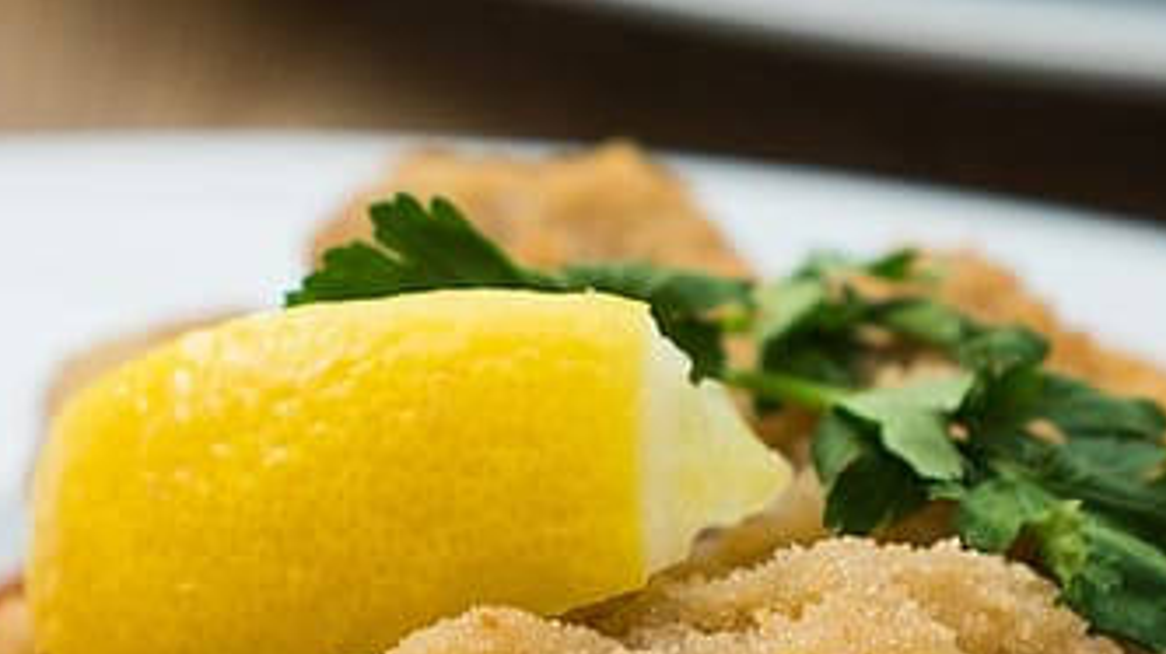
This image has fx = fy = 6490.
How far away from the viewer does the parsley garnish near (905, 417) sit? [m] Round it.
0.48 metres
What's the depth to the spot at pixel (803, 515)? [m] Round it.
0.47 metres
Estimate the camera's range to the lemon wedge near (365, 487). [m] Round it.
0.45 metres
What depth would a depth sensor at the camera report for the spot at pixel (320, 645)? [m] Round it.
0.46 metres
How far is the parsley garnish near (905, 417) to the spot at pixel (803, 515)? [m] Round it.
0.01 metres
